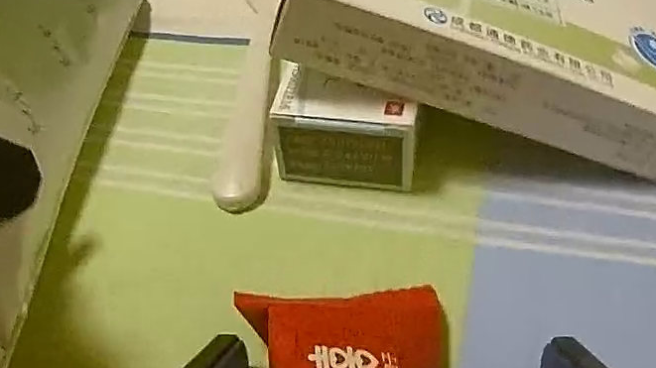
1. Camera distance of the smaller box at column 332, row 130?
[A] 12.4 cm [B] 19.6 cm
[B]
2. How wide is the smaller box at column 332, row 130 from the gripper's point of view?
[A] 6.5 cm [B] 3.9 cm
[B]
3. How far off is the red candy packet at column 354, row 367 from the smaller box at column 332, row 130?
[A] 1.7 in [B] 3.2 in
[B]
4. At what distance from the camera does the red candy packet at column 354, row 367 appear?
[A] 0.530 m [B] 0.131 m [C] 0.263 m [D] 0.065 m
[B]
